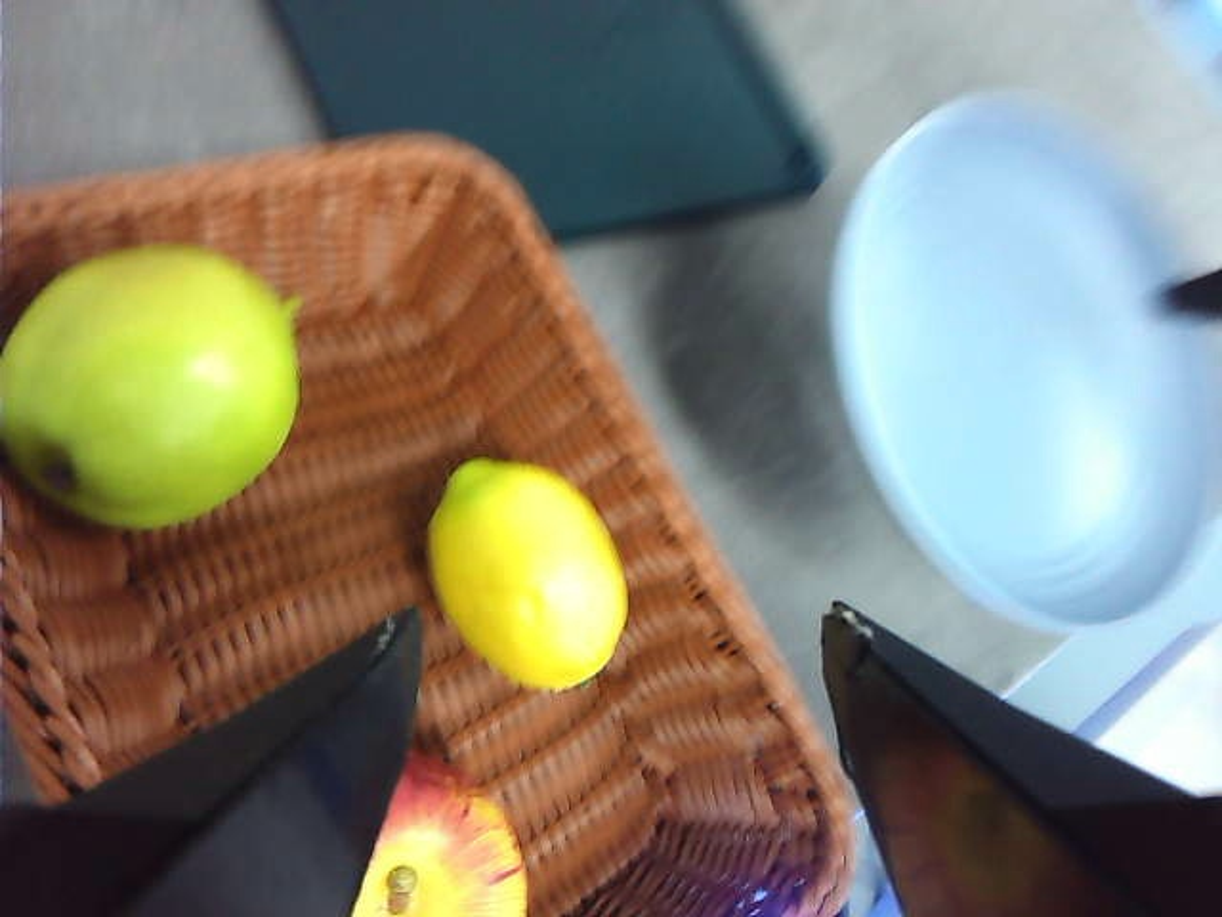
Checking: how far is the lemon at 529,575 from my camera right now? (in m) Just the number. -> 0.263
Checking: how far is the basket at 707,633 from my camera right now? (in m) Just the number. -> 0.297
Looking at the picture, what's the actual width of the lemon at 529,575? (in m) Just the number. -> 0.063
